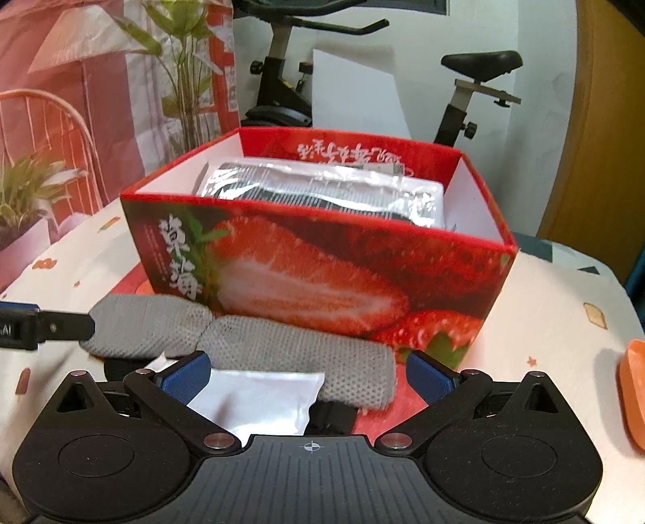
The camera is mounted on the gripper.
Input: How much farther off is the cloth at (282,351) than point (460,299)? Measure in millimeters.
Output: 38 mm.
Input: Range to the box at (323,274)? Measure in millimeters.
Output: 205 mm.
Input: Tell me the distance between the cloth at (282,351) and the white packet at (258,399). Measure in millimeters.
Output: 44 mm.
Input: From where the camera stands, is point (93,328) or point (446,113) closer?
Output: Point (93,328).
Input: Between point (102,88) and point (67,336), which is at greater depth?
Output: Point (102,88).
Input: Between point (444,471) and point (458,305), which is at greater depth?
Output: Point (458,305).
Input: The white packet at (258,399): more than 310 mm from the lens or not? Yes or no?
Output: No.
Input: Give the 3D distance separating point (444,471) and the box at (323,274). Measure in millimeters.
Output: 167 mm.
